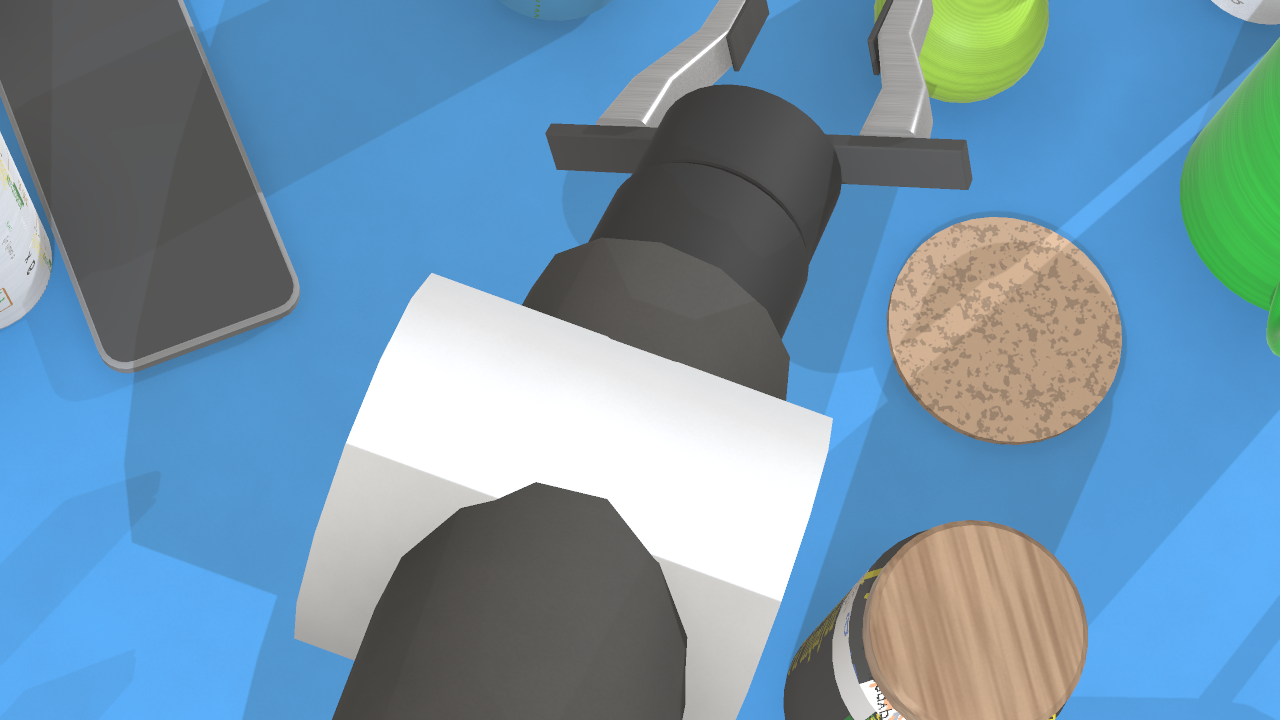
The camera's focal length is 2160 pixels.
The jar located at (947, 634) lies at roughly twenty-four inches from the camera.
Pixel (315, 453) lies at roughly thirty inches from the camera.
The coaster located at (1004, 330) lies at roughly thirty-one inches from the camera.
